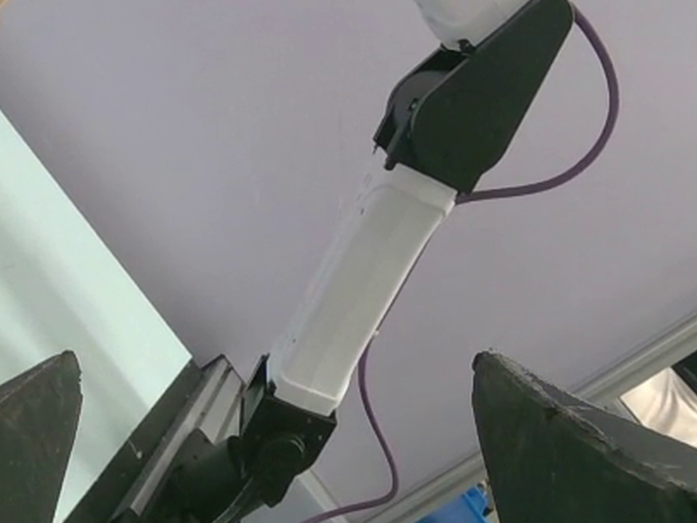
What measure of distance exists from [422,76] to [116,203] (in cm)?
49.5

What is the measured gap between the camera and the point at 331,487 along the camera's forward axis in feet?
2.888

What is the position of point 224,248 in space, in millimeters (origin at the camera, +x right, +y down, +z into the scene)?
(-155, -16, 828)

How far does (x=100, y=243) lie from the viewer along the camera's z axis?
750mm

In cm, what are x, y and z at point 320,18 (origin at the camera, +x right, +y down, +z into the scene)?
(-3.3, -28.0, 78.4)

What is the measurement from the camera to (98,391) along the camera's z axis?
547mm

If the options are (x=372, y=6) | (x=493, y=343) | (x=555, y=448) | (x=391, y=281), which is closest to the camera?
(x=555, y=448)

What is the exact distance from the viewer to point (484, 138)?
1.428 feet

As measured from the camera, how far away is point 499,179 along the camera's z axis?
0.811 m

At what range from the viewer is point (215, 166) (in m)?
0.810

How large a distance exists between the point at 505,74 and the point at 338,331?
7.86 inches

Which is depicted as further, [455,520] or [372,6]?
[455,520]

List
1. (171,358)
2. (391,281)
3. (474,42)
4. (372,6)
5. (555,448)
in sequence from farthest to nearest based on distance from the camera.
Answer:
1. (372,6)
2. (171,358)
3. (391,281)
4. (474,42)
5. (555,448)

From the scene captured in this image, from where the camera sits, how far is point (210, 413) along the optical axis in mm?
700

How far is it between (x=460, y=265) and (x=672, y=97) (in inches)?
11.84

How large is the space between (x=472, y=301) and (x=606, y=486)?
759 mm

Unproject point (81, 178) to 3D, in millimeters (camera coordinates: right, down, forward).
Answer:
(-330, -104, 807)

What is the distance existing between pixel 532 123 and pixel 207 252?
1.357 ft

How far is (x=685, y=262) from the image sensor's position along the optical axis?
840 millimetres

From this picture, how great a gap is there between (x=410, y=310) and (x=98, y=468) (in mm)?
454

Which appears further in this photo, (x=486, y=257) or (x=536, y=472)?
(x=486, y=257)

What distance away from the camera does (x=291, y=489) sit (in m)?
0.781

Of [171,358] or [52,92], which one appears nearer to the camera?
[171,358]
